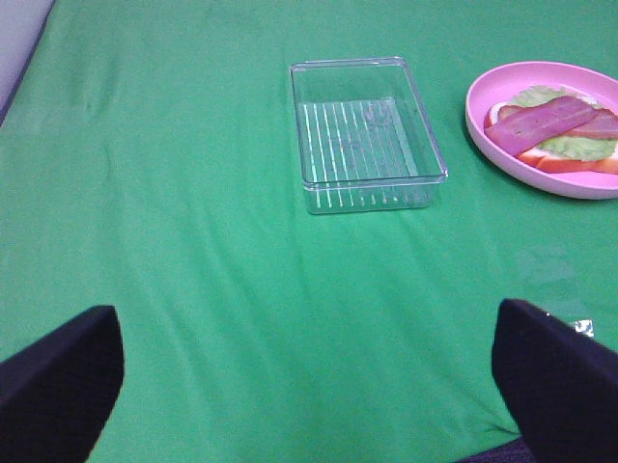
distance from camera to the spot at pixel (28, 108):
56 cm
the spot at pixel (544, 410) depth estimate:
10 cm
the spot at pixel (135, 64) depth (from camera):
62 cm
